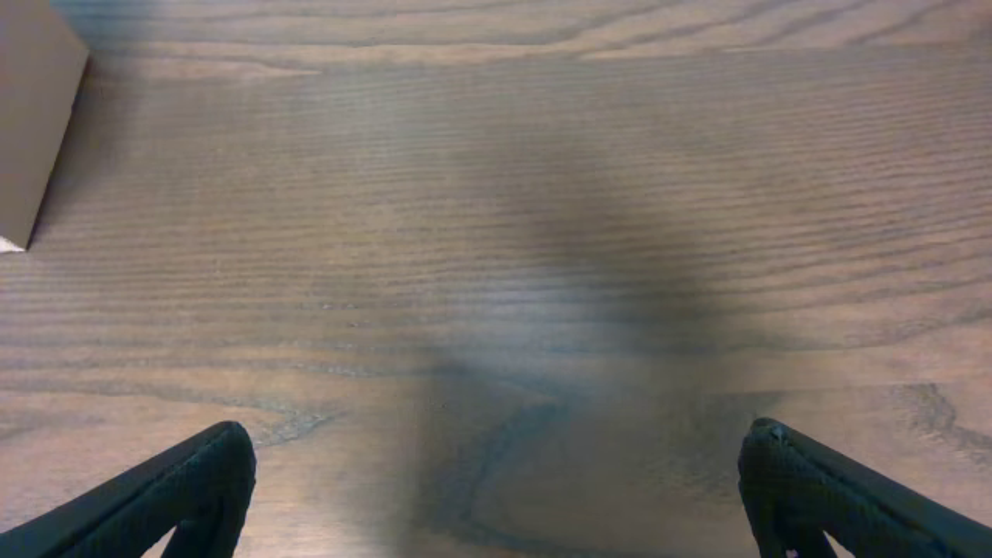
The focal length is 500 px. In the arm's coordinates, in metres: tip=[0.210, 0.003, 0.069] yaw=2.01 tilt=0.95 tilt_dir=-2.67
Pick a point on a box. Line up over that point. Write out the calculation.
Box: pixel (42, 51)
Where the gripper would land: (500, 505)
Offset right in the picture ≈ -0.222 m
Offset up in the picture ≈ 0.197 m
Picture right, in the arm's axes = (cos(yaw), sin(yaw)) = (cos(2.01), sin(2.01)) = (-0.425, 0.905)
Picture up, in the arm's axes = (-sin(yaw), cos(yaw)) = (-0.905, -0.425)
Move = offset right × picture right + offset up × picture up = -0.222 × (-0.425, 0.905) + 0.197 × (-0.905, -0.425) = (-0.084, -0.285) m
Goal = tip + move = (0.210, 0.003) + (-0.084, -0.285) = (0.126, -0.282) m
Length of the move = √((-0.084)² + (-0.285)²) = 0.297 m
Lined up already (within 0.02 m)? 0.297 ≥ 0.02, so no
